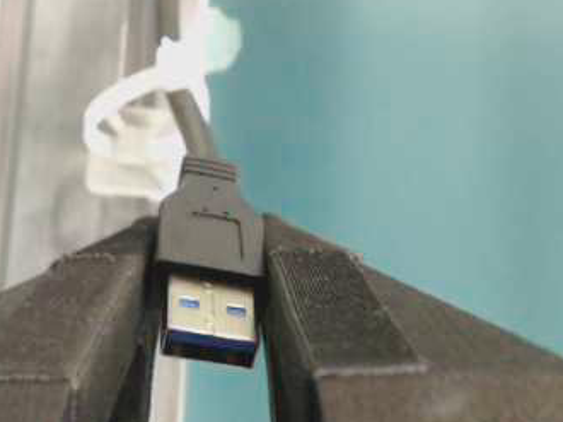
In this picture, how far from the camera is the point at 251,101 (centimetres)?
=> 28.4
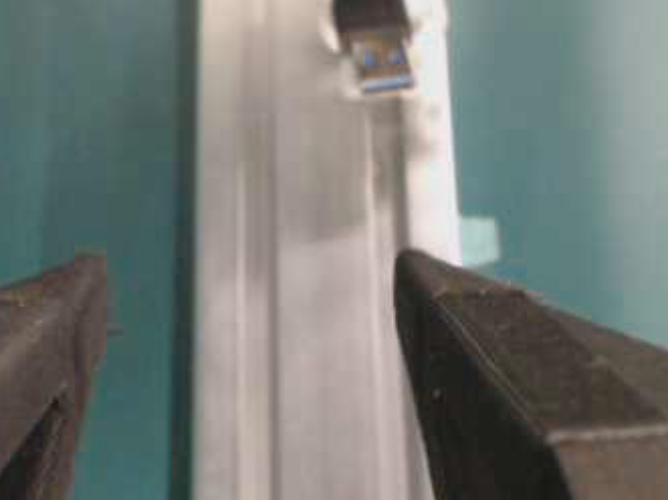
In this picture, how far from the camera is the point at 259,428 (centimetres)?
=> 29.1
